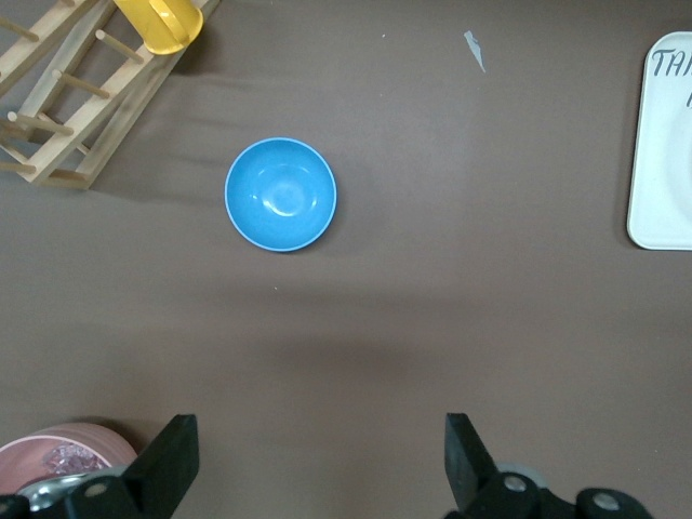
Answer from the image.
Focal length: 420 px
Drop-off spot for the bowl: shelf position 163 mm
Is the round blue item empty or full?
Empty

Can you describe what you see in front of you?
I see a grey-brown surface with a blue bowl on it and a wooden peg rack holding a yellow mug at the upper left. A white tray with lettering is partly visible on the right, and a pink container sits at the lower left. Two dark gripper fingers reach in from the bottom edge.

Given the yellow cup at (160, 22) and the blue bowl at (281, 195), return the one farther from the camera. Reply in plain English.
The blue bowl is the farther one.

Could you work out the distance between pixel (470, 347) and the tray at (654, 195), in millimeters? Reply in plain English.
roughly 308 mm

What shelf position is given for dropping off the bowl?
163 mm

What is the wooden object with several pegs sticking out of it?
A wooden rack

